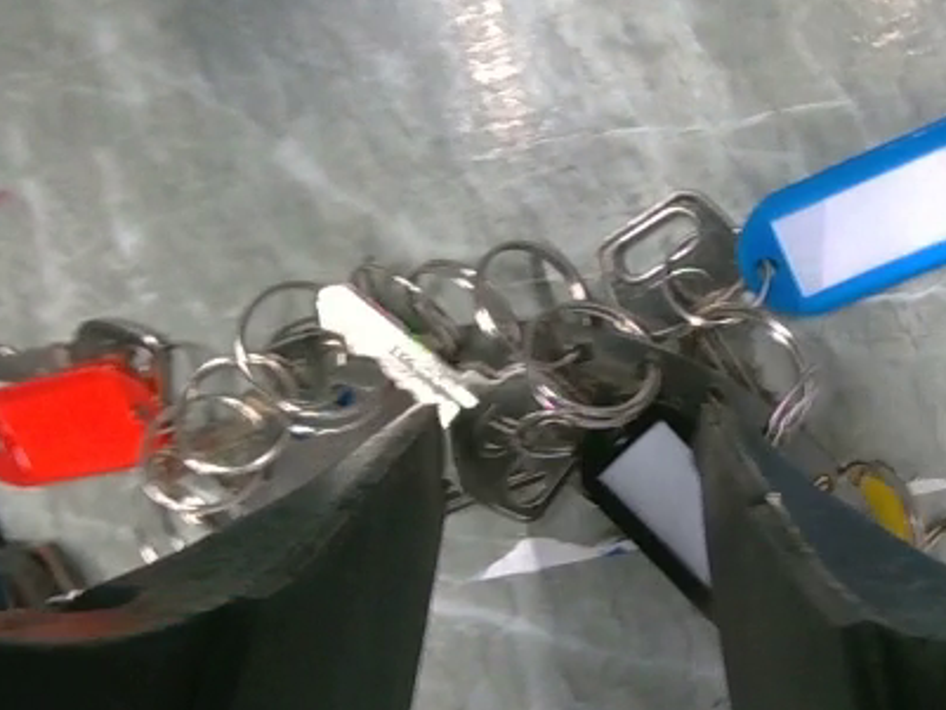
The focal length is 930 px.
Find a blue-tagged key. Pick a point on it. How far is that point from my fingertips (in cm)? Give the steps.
Where the fingertips would meet: at (566, 426), depth ≈ 14.9 cm
Blue-tagged key: at (888, 208), depth ≈ 14.6 cm
Ahead = object depth - fingertip depth = 14.6 - 14.9 = -0.3 cm
Right of the fingertips ≈ 5.1 cm
Down from the fingertips ≈ -3.5 cm
Distance = sqrt(ahead^2 + right^2 + down^2) = sqrt((-0.3)^2 + 5.1^2 + (-3.5)^2) = 6.2 cm
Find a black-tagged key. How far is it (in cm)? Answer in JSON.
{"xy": [657, 489], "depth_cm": 15.7}
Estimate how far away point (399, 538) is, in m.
0.12
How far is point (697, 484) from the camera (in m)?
0.16
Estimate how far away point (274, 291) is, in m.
0.17
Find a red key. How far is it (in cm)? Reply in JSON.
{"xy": [55, 423], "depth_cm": 18.3}
